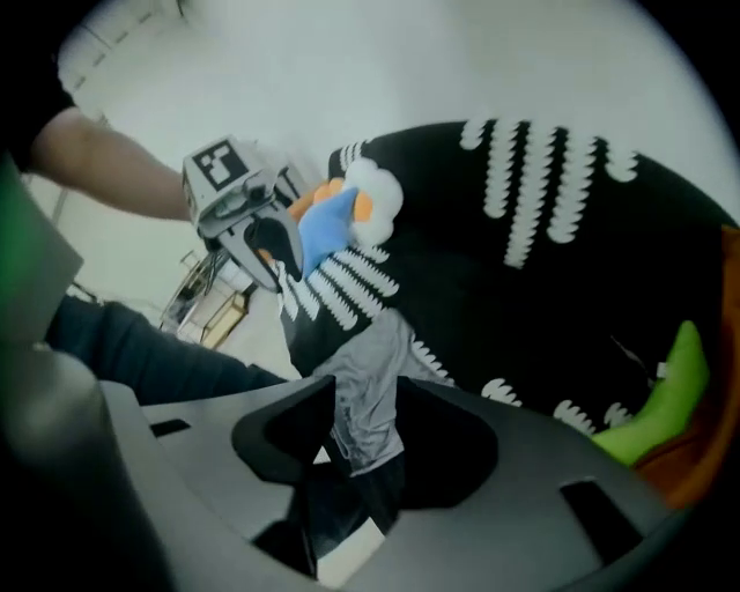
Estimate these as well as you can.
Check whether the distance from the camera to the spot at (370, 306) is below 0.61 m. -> yep
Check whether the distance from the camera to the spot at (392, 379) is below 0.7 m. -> yep
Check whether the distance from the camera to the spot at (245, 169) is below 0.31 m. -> yep
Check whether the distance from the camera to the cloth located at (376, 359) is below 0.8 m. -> yep
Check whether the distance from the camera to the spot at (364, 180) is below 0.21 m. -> nope
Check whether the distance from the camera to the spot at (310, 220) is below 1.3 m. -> yep
